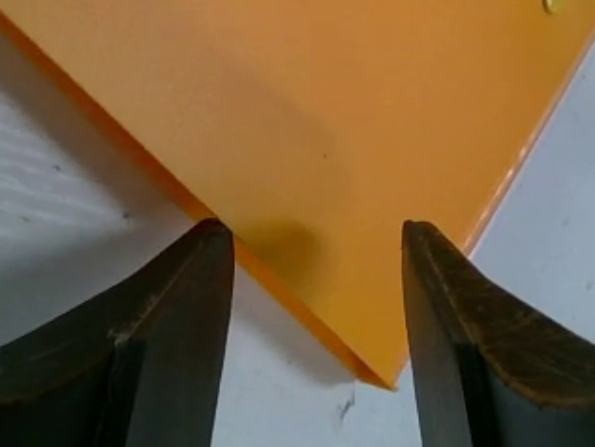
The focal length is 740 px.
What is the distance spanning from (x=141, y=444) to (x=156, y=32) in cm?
7.5

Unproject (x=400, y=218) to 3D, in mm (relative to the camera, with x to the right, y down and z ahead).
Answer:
(25, -1, 177)

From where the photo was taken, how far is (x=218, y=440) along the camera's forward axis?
0.178 meters

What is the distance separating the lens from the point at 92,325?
0.305ft

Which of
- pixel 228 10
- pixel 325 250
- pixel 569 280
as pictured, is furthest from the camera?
pixel 569 280

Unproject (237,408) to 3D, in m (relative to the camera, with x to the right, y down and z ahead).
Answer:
(-0.014, 0.043, 0.180)

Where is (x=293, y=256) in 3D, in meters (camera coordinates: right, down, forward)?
(-0.001, 0.007, 0.159)

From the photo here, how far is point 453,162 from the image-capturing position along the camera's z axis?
0.185 metres

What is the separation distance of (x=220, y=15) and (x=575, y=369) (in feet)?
0.312

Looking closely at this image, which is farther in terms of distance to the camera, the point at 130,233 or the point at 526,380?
the point at 130,233

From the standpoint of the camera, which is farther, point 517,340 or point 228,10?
point 228,10

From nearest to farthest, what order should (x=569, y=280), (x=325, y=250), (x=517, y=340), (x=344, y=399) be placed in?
(x=517, y=340) < (x=325, y=250) < (x=344, y=399) < (x=569, y=280)

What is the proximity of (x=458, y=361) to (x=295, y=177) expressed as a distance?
83mm

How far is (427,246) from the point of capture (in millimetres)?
123

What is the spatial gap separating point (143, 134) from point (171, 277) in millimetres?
35

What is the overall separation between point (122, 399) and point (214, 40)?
3.17 inches

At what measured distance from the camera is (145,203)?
153mm

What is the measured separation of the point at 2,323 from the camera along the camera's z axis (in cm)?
14.0

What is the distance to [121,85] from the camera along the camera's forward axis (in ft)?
0.428

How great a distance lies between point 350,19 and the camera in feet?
0.518

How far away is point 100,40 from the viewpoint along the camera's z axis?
0.127 metres

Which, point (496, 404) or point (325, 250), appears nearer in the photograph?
point (496, 404)
